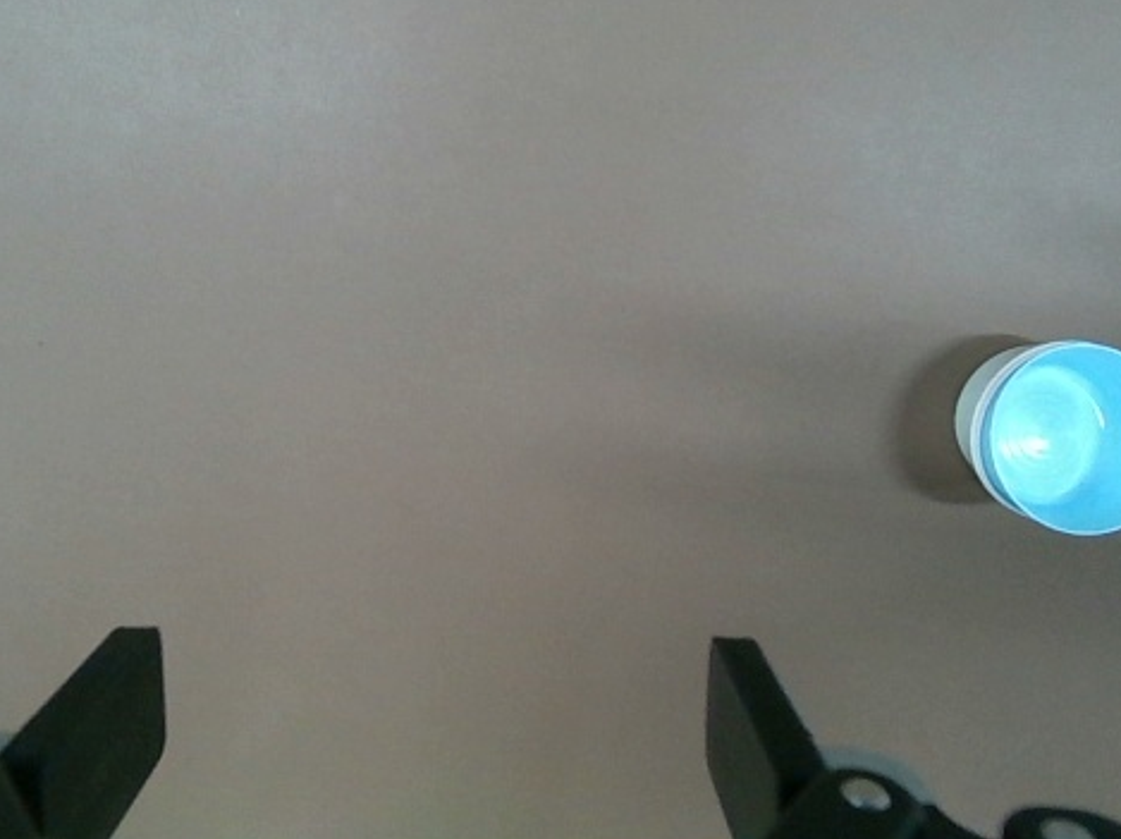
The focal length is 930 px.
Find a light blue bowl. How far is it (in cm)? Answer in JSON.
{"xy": [1069, 424], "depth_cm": 62.3}
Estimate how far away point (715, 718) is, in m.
0.148
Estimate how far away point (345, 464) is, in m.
0.642
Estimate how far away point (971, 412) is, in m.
0.617
